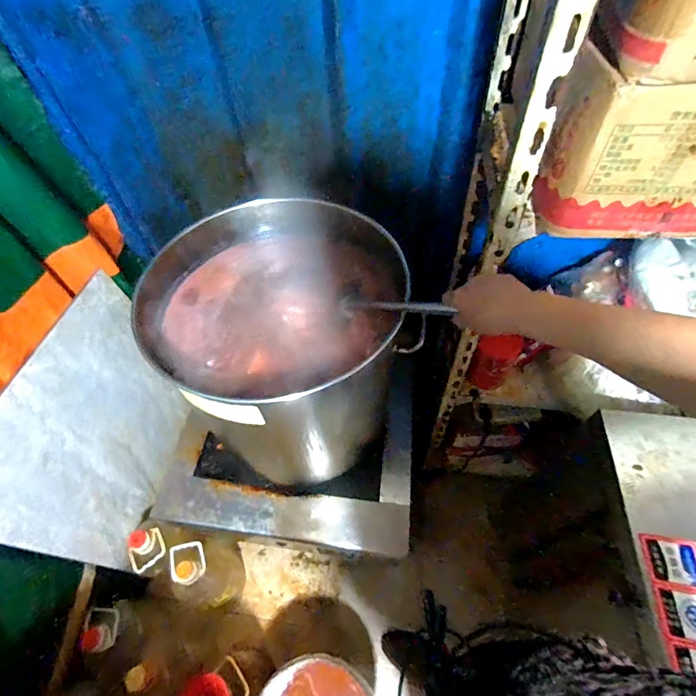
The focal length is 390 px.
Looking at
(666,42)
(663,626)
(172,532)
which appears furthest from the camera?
(172,532)

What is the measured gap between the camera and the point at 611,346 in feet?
1.306

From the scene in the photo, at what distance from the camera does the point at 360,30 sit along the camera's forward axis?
27.25 inches

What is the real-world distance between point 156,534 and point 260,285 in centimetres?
76.2

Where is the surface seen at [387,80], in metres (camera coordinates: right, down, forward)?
(0.076, -0.522, 0.748)

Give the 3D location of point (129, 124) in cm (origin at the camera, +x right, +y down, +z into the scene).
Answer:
(-52.6, -53.6, 89.5)

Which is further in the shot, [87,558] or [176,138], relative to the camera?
[87,558]

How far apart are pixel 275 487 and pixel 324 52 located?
966 mm

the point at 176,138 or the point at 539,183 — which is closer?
the point at 539,183

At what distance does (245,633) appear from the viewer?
3.867 feet

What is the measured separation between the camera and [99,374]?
3.321ft

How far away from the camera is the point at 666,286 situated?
0.747m

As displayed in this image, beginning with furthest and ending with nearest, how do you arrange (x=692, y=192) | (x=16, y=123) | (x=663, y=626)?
(x=16, y=123) → (x=663, y=626) → (x=692, y=192)

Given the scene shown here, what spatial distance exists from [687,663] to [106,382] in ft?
4.095

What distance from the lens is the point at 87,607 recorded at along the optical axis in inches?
40.40

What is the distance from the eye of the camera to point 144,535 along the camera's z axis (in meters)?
1.047

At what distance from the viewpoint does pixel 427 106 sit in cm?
76.5

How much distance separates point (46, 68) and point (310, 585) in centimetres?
154.4

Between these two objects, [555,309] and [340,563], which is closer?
[555,309]

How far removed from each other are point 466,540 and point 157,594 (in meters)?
1.017

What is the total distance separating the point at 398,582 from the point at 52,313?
1.229 metres

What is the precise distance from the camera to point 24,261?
826 mm

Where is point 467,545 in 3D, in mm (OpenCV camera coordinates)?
(367, 612, 1232)
